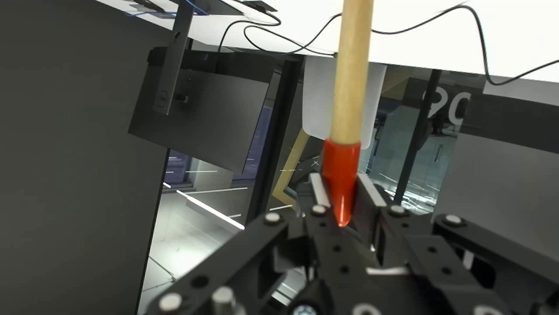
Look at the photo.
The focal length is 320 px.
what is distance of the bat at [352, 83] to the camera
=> 5.9 in
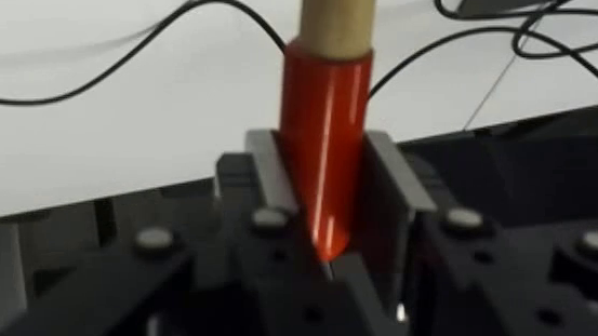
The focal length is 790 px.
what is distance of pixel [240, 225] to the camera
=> 5.1 in
